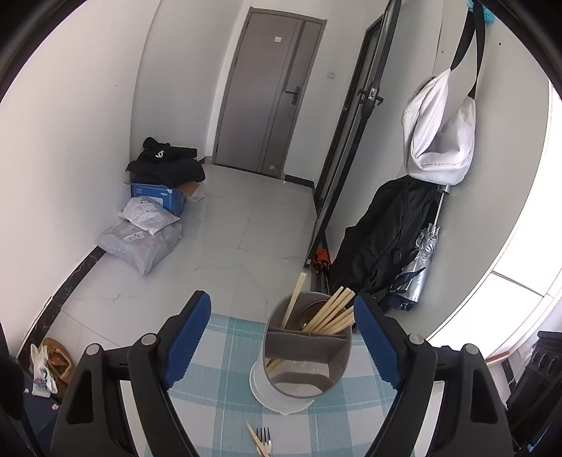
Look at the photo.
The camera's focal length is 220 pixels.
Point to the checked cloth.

(214, 383)

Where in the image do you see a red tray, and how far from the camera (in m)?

I don't see the red tray anywhere in the frame.

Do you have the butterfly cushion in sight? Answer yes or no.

no

